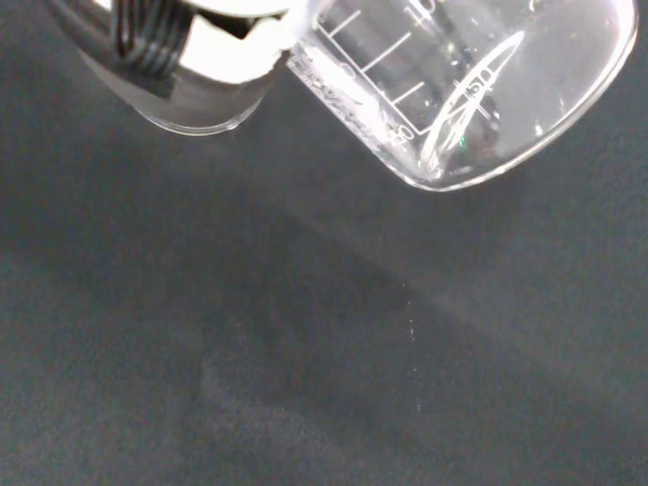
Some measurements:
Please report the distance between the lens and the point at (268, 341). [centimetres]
Approx. 24.9 centimetres.
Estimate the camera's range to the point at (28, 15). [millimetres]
Approx. 252 millimetres.
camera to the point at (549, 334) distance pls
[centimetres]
Approx. 28.3 centimetres.
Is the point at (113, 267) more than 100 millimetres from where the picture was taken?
Yes.
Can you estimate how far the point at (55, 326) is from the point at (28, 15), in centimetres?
Approx. 12.6 centimetres.
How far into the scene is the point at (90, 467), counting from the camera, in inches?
Approx. 8.8 inches.
